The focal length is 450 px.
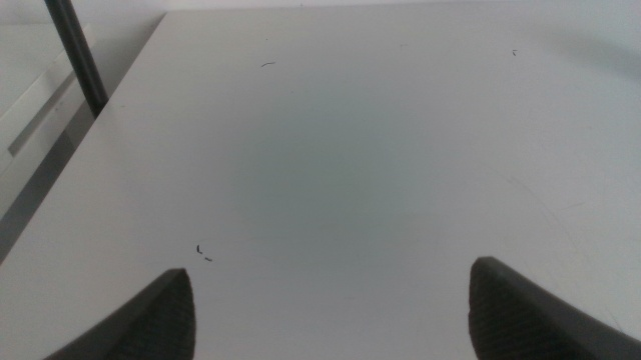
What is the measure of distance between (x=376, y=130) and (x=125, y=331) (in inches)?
12.43

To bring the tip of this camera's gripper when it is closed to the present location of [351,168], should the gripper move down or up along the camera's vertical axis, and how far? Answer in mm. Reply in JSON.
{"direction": "up", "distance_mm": 40}

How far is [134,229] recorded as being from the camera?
30.5 cm

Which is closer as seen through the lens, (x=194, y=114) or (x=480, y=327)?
(x=480, y=327)

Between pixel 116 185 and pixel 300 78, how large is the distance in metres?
0.206

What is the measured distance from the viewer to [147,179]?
345mm

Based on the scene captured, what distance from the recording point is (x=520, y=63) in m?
0.459

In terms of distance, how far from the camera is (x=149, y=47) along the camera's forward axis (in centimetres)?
52.8

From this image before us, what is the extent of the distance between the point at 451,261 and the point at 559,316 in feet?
0.642

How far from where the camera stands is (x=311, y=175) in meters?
0.341

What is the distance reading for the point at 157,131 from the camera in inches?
15.49

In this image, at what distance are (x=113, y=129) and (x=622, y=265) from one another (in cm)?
39.4

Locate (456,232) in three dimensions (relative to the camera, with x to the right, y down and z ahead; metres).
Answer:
(0.088, 0.034, 0.294)

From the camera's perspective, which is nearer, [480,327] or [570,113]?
[480,327]

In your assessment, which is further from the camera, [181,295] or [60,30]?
[60,30]

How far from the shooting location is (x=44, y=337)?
0.808 feet

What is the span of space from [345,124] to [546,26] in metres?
0.310

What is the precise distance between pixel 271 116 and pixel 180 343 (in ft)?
1.021

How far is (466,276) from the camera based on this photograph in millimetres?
267

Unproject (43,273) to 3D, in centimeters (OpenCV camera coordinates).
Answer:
(-17.0, 5.7, 28.0)

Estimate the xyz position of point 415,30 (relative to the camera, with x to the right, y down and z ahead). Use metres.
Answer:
(0.111, -0.176, 0.534)

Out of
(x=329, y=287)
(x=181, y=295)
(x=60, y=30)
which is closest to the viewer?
(x=181, y=295)

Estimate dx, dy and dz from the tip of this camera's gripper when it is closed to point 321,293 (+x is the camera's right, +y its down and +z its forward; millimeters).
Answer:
(-4, 34, 142)

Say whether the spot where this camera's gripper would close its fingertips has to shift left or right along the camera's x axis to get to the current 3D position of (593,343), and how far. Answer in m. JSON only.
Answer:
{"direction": "right", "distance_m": 0.041}

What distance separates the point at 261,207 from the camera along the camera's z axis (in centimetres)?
31.7

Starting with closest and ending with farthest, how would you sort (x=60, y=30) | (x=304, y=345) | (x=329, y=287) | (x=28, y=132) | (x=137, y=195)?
(x=304, y=345), (x=329, y=287), (x=137, y=195), (x=60, y=30), (x=28, y=132)

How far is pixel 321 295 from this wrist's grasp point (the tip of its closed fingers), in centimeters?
14.5
